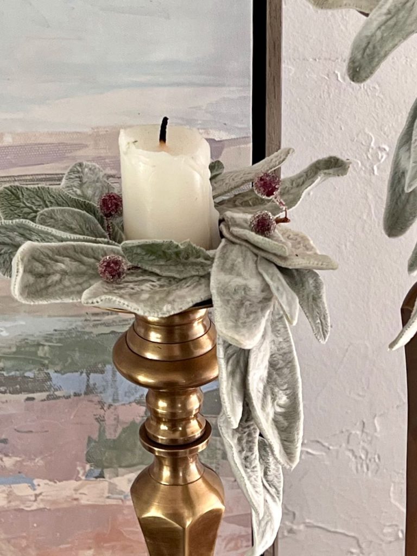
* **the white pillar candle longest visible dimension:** 104 millimetres
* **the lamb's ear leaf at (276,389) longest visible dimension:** 125 millimetres
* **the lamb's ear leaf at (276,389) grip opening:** 42 millimetres
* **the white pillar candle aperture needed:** 73 millimetres
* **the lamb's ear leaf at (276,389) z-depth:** 747 millimetres
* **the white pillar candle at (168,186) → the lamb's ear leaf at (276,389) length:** 181 millimetres
